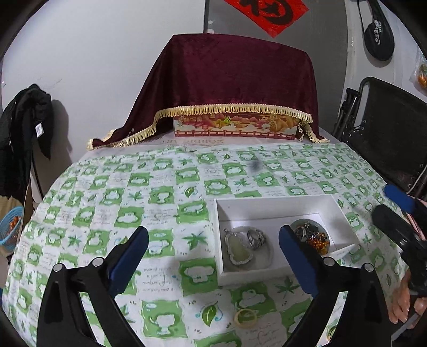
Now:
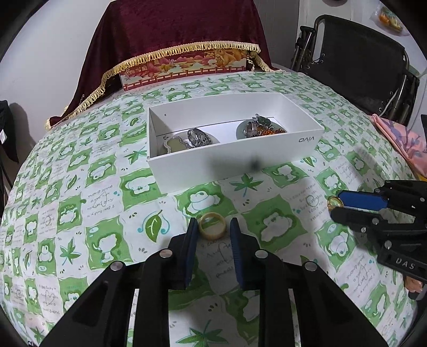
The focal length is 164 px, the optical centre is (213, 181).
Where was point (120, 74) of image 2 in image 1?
[174, 118]
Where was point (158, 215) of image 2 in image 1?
[214, 305]
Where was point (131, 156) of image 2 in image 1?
[190, 240]
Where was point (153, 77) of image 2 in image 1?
[206, 131]
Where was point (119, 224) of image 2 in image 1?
[178, 307]
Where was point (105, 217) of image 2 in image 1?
[163, 298]
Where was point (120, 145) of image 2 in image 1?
[177, 221]
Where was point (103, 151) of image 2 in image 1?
[158, 221]
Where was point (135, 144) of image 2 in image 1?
[193, 225]
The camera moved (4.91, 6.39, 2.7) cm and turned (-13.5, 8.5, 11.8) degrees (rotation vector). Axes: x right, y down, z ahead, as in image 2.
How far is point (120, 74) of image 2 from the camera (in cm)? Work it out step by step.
In image 1: (174, 118)
Lens distortion: too large to triangulate
Estimated depth ≈ 34.4 cm
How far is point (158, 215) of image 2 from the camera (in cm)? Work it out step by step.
In image 1: (214, 305)
Lens distortion: too large to triangulate
Estimated depth ≈ 13.2 cm
